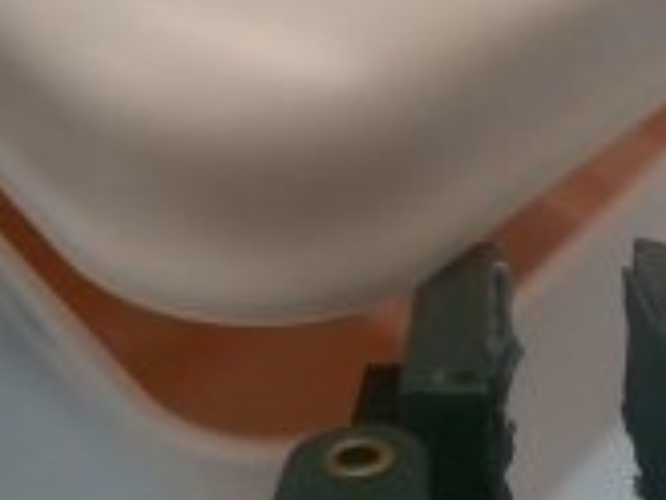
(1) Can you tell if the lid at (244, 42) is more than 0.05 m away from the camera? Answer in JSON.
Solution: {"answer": true}
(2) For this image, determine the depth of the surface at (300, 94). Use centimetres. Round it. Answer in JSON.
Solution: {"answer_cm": 9}
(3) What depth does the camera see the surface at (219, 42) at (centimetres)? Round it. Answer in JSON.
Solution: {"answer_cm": 8}
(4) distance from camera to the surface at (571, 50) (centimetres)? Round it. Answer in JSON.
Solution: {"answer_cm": 11}
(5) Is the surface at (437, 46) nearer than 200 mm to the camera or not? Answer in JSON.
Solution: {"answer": true}
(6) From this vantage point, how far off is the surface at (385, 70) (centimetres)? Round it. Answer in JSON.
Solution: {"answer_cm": 10}
